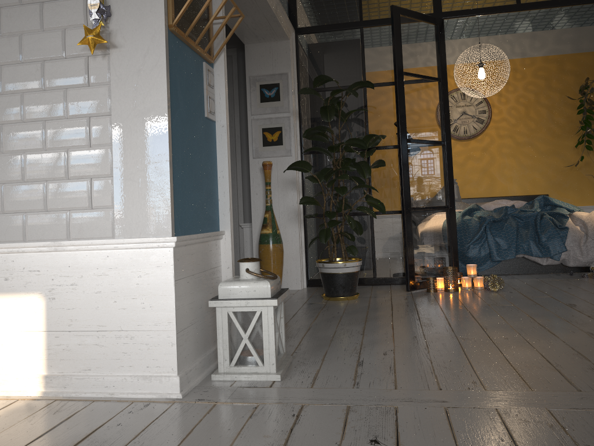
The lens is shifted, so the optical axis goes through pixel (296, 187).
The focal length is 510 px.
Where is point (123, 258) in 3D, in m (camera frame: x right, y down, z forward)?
(-0.67, 0.27, 1.98)

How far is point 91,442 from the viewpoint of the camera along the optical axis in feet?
5.09

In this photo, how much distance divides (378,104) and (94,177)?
10.2 ft

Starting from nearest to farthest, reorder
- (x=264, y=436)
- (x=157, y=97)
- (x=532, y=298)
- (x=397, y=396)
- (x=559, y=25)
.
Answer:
(x=264, y=436) < (x=397, y=396) < (x=157, y=97) < (x=532, y=298) < (x=559, y=25)

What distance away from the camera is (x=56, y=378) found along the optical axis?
6.52ft

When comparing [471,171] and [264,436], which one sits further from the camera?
[471,171]

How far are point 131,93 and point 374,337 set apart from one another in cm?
170

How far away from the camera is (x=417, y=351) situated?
2.38 meters

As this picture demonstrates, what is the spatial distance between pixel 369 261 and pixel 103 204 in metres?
3.00

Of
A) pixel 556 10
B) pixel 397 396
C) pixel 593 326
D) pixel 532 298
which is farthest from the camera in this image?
pixel 556 10

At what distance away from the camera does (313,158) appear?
15.4ft

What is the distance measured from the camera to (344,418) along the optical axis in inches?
64.7

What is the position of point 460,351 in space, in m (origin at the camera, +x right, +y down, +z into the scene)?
(0.75, 0.75, 2.35)

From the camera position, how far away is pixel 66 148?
2.02 metres

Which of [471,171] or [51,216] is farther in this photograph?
[471,171]

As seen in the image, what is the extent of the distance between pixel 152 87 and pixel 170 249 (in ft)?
2.04

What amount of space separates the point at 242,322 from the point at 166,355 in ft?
1.09

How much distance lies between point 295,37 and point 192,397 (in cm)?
361

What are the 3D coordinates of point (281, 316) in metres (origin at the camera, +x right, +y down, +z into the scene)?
(-0.07, 0.57, 2.29)

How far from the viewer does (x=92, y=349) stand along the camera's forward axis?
1.98 metres

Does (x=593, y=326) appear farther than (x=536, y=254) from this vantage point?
No

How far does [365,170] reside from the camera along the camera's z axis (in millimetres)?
4184

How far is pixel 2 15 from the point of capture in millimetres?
2084
